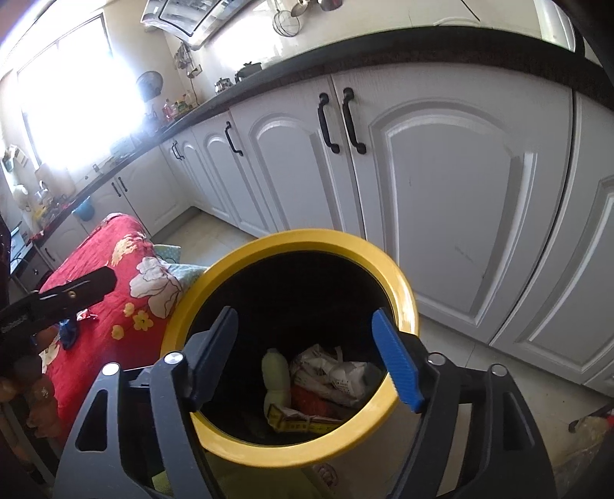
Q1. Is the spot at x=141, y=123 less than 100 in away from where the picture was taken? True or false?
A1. True.

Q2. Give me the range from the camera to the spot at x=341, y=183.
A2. 19.4 in.

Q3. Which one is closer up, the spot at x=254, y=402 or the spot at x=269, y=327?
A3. The spot at x=254, y=402.

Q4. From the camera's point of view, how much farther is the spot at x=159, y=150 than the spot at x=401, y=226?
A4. 36.8 in.

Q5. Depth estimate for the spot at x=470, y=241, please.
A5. 13.5 in.

